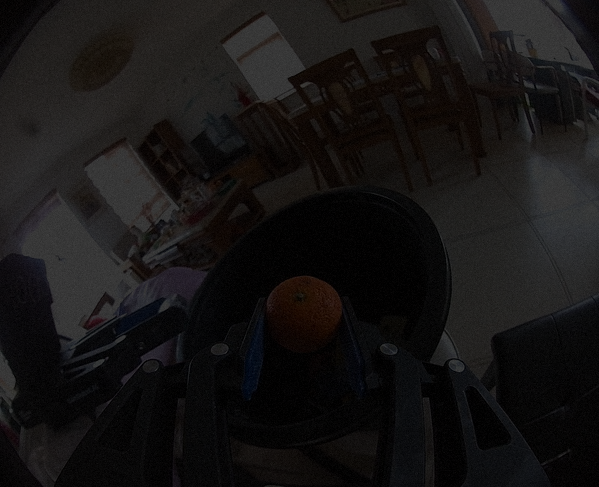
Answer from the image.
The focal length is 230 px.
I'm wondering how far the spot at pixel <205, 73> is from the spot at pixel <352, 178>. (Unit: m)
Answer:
3.07 m
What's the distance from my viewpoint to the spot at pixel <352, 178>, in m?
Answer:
1.52 m
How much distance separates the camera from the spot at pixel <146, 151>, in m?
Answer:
3.40 m
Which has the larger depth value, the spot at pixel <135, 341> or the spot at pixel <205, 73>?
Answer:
the spot at pixel <205, 73>
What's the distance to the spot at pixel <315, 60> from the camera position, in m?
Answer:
2.32 m
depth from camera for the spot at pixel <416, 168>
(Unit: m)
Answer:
1.56 m
